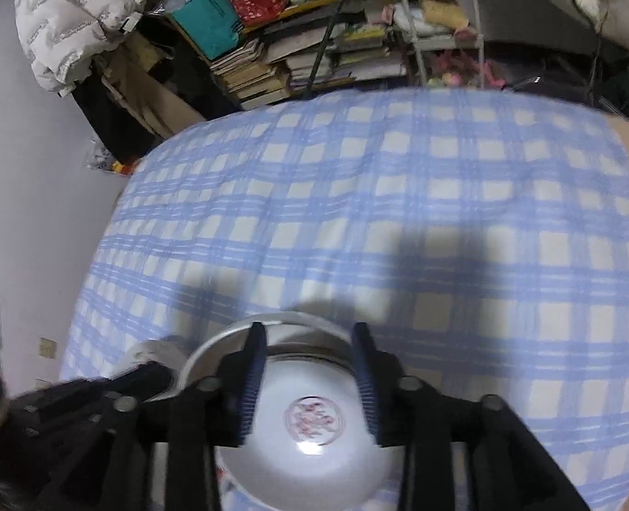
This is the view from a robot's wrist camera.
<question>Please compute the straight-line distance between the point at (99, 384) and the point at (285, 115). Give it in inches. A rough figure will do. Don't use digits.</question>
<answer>fifteen inches</answer>
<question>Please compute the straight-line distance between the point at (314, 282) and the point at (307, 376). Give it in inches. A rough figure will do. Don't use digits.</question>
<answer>three inches</answer>
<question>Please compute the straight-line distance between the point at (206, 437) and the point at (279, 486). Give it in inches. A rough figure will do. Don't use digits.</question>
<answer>six inches</answer>
